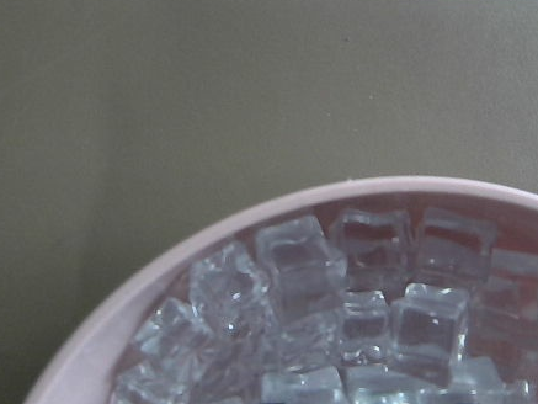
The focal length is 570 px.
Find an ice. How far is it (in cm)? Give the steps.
Location: (373, 240)
Edge pixels: (369, 212), (369, 290)
Apparent size = 290 - 212 = 78 px
Real size ~ 2.4 cm
Depth = focal length * real size / apparent size = 570 * 2.4 / 78 = 17.5 cm
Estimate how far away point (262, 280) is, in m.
0.174
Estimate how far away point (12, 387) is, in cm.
22.5
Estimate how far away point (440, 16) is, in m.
0.231
